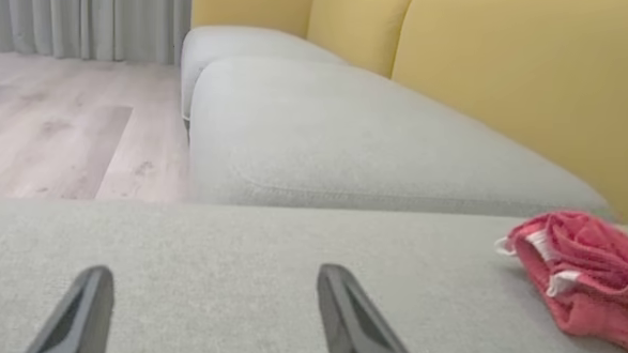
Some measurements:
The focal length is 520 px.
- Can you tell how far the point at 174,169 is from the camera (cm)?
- ~163.5 cm.
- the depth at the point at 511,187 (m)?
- ~0.766 m.
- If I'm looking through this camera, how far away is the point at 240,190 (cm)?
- ~67.6 cm.
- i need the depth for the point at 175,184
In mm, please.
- ~1508 mm.
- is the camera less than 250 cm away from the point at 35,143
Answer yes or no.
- Yes.
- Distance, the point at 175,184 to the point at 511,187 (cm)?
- ~99.6 cm.
